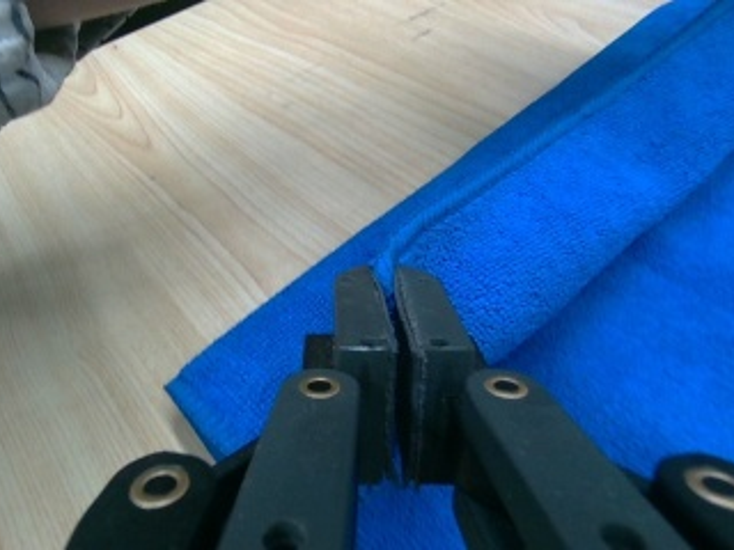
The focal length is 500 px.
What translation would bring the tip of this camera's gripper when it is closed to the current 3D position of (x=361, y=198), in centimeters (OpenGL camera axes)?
(-0.5, 4.0, -10.3)

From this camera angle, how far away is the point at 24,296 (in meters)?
0.20

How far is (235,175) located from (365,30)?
0.479ft

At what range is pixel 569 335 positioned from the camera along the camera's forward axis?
0.535 feet

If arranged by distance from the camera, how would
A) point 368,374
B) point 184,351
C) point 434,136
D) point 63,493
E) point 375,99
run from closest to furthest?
point 368,374 < point 63,493 < point 184,351 < point 434,136 < point 375,99

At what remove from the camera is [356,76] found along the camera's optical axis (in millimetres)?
278

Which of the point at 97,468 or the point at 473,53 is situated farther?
the point at 473,53

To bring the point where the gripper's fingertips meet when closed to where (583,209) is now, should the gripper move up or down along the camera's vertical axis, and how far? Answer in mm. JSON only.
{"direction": "up", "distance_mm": 26}

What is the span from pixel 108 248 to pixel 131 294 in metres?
0.03

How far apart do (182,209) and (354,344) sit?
0.558 ft

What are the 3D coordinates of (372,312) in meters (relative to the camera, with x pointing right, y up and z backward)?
(0.001, -0.007, -0.089)

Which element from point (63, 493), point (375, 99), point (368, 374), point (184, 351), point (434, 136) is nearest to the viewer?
point (368, 374)

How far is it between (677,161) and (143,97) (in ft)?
0.89

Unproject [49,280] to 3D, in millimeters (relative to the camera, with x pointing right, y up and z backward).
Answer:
(-133, -2, -200)

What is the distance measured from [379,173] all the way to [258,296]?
81 millimetres

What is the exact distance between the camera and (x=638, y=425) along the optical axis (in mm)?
134

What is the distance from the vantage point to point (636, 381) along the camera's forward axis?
0.15 meters

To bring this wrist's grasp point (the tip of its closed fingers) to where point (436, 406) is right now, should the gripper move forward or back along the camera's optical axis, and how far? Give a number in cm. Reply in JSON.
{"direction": "back", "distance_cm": 3.6}

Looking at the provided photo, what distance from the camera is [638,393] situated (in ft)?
0.47

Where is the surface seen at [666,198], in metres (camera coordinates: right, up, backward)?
(0.098, 0.025, -0.168)

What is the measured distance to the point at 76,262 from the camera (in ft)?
0.67

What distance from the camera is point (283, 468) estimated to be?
5.4 cm

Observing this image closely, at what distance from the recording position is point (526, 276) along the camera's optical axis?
0.447 feet

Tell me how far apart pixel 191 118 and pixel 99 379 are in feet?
0.52

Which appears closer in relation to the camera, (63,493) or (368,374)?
(368,374)

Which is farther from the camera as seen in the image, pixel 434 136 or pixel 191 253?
pixel 434 136

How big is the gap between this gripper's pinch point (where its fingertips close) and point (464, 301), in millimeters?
26
